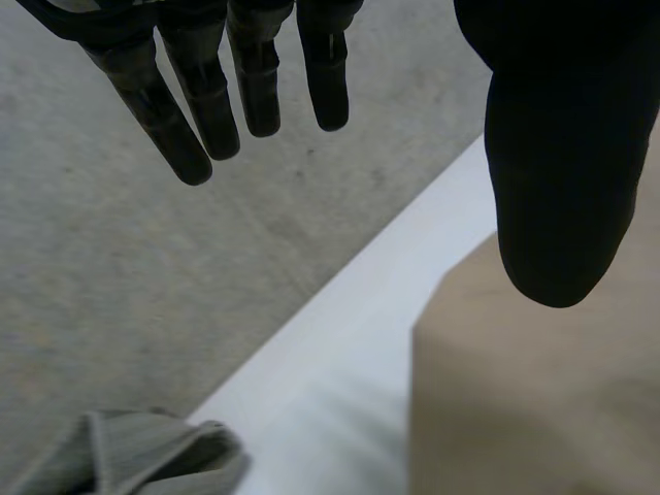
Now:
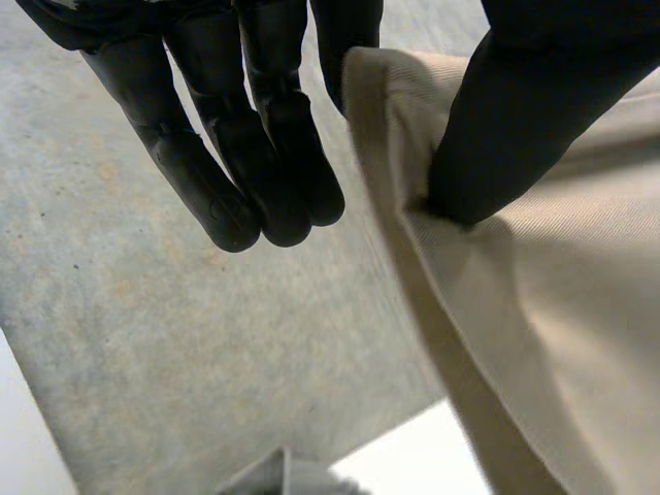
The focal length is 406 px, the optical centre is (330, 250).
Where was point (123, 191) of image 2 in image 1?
out of view
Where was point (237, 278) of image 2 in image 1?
out of view
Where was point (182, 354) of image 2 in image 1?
out of view
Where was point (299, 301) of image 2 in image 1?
[83, 209]
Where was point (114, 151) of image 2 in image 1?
out of view
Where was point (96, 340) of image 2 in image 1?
out of view
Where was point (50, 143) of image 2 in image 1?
out of view
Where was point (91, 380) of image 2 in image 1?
out of view
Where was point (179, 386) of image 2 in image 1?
out of view
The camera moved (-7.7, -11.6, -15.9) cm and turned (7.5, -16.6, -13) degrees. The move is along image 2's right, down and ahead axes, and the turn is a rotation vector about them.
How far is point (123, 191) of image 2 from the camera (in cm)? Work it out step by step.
In image 1: out of view, so can't triangulate
Depth by eye ~ 64.4 cm
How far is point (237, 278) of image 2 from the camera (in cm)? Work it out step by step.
In image 1: out of view, so can't triangulate
Depth by eye ~ 67.2 cm
